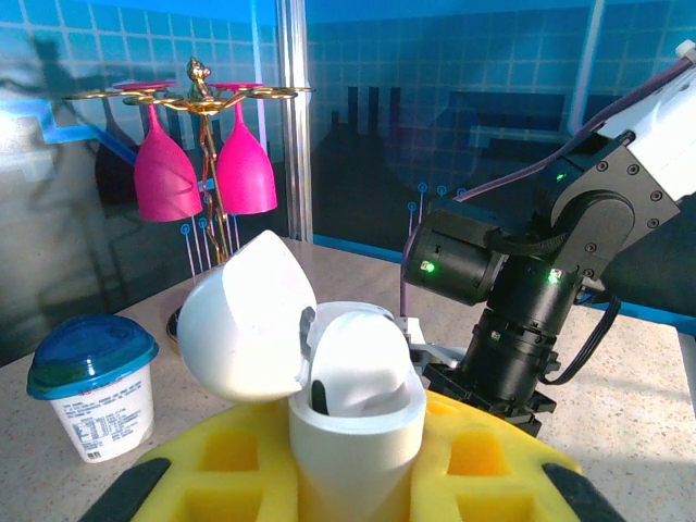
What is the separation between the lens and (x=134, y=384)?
1.200ft

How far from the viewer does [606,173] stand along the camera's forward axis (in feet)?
0.822

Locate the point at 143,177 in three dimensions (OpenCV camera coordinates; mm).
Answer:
(-264, -106, 541)

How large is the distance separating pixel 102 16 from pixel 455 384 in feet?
1.952

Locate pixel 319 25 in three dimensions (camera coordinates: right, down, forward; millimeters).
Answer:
(-53, -430, 769)

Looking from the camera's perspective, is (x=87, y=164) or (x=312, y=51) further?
(x=312, y=51)

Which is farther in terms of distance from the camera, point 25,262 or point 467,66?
point 467,66

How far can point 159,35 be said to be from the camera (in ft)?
1.947

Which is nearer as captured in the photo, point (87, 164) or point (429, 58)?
point (87, 164)

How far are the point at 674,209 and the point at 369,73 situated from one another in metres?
0.606

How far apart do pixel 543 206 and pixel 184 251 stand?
1.923 feet

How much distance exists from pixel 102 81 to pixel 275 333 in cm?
61.6

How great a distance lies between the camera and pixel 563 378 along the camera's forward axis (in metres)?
0.316

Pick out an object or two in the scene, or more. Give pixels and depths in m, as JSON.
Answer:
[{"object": "white rounded earbud", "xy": [364, 364], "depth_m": 0.066}, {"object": "white charging case", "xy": [357, 430], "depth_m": 0.057}, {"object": "lid", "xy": [96, 353], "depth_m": 0.349}]

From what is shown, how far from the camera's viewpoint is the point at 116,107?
1.851 ft

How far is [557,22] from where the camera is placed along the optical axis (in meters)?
0.586

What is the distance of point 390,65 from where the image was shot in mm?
727

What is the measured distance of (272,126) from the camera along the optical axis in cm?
82.3
